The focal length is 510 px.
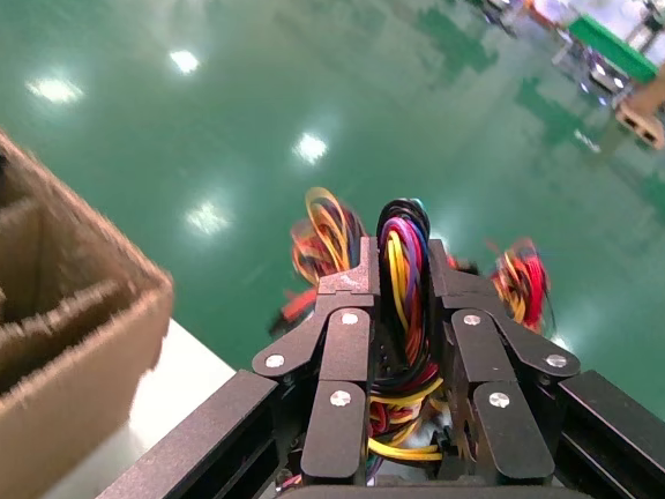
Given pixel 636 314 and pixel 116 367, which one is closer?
pixel 116 367

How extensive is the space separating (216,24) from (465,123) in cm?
160.5

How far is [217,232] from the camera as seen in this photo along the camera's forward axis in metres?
1.823

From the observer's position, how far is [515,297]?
41.3 centimetres

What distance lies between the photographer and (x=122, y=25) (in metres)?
2.428

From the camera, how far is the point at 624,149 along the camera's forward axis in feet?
13.238

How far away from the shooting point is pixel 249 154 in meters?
2.180

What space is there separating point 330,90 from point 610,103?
11.015 feet

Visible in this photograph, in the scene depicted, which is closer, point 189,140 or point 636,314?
point 189,140

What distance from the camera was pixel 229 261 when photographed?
1.758 meters

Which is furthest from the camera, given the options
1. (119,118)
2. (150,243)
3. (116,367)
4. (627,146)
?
(627,146)

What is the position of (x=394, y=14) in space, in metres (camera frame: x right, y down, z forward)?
(0.502, -1.896, 4.017)

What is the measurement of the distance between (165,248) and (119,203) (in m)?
0.233

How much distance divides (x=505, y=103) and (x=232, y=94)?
2193 millimetres

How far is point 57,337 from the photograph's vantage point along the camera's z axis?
448mm

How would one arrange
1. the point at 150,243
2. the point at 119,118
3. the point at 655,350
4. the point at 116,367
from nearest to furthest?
the point at 116,367 → the point at 150,243 → the point at 119,118 → the point at 655,350

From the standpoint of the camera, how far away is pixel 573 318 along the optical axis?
7.569 ft

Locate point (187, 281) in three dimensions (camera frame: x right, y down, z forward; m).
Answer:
(-0.459, 0.101, 1.645)

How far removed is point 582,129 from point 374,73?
1.951 meters

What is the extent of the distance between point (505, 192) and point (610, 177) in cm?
128.9

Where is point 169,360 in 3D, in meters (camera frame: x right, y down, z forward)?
(-0.194, 0.133, 0.617)

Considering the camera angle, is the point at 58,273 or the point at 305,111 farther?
the point at 305,111

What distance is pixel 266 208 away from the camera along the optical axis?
1.998m
